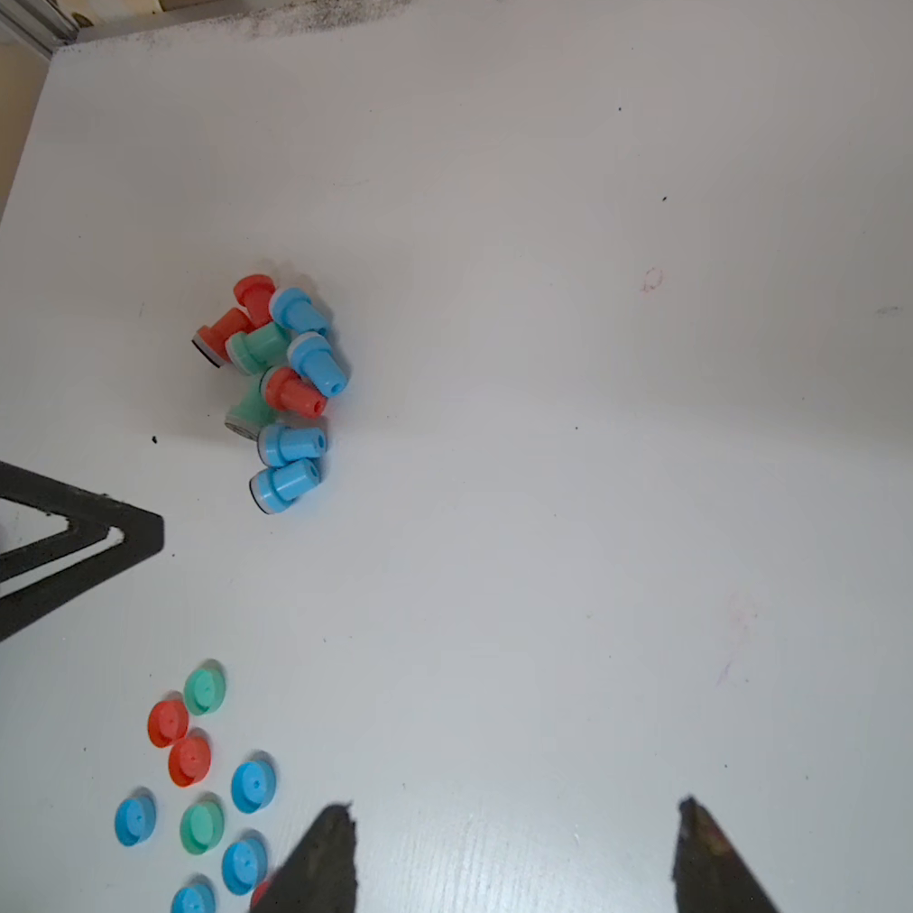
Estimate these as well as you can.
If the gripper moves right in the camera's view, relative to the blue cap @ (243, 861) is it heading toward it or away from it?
away from it
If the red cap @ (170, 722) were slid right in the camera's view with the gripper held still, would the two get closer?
yes
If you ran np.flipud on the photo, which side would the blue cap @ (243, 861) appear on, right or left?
left
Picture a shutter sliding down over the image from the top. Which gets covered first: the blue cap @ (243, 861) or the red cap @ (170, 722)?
the red cap
